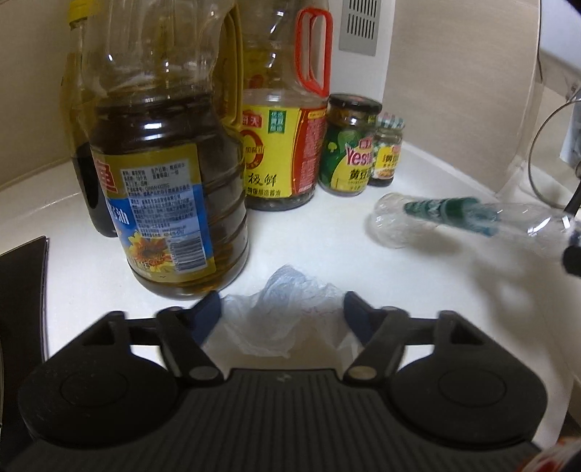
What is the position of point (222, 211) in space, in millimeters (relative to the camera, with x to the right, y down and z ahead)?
(-40, -11, 174)

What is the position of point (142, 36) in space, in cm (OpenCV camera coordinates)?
(-7.4, -10.0, 10.0)

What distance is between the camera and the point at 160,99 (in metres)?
0.122

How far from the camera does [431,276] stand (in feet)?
0.793

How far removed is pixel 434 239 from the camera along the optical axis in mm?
288

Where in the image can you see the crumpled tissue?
(286, 316)

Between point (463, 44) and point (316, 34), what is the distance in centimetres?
21.8

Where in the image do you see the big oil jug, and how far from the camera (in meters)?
(163, 188), 0.139 meters

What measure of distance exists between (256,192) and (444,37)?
1.106 feet

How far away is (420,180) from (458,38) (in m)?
0.225

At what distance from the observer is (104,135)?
0.125m

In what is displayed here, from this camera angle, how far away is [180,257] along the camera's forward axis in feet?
0.558

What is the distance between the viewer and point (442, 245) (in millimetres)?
280

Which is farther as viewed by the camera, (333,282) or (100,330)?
(333,282)

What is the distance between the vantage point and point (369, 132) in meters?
0.292

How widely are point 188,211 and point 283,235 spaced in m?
0.136

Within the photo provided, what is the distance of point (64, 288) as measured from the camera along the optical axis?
0.192 m

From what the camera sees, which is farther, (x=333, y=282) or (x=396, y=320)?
(x=333, y=282)

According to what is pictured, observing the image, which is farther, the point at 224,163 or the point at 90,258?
the point at 90,258
